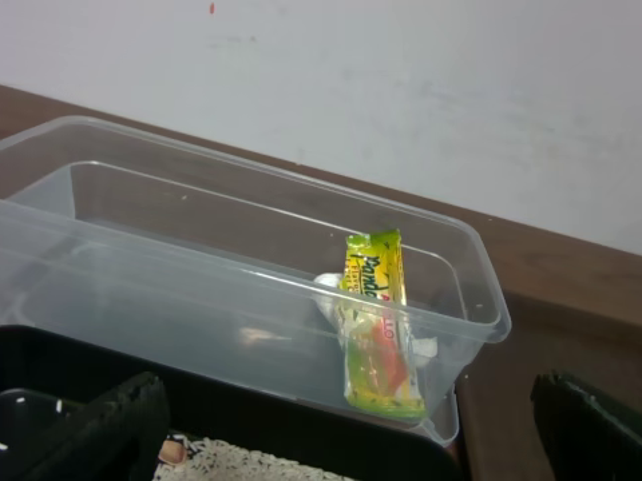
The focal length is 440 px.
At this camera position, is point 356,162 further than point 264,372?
Yes

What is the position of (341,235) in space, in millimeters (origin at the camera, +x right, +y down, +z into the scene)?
(17, -4, 350)

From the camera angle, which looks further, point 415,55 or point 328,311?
point 415,55

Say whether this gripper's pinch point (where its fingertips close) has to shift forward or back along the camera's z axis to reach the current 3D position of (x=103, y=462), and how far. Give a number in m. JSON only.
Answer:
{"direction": "back", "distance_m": 0.021}

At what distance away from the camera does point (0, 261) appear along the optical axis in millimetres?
252

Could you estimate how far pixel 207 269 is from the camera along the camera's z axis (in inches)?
9.08

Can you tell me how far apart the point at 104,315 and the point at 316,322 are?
12.9 centimetres

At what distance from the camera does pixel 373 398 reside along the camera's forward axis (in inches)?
11.04

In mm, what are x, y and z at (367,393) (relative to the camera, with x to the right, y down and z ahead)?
(30, 100, 281)

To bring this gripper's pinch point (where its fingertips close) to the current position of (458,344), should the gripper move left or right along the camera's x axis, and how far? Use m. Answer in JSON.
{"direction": "right", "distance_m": 0.072}

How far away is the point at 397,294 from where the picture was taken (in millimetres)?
311

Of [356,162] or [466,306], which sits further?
[356,162]

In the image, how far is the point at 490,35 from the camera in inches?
19.60

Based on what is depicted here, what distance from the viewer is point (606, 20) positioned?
47.5 centimetres

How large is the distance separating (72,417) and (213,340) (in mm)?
199

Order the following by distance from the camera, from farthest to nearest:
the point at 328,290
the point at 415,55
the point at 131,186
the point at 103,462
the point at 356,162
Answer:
the point at 356,162 → the point at 415,55 → the point at 131,186 → the point at 328,290 → the point at 103,462

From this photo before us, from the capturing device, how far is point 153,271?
24.0 centimetres

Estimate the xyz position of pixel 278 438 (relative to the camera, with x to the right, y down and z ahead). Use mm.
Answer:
(-23, 111, 244)

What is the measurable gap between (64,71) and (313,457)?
585 millimetres

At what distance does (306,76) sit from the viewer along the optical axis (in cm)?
54.8

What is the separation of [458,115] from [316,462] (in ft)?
1.488

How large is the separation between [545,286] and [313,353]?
0.341 m

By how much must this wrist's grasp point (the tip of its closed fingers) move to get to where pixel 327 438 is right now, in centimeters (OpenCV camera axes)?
(-0.2, 7.6, 14.4)

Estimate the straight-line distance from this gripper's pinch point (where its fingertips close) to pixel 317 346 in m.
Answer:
0.166

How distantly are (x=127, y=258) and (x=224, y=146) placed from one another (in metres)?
0.392

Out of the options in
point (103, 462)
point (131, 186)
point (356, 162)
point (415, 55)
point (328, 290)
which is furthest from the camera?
point (356, 162)

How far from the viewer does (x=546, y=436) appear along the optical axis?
8.9 cm
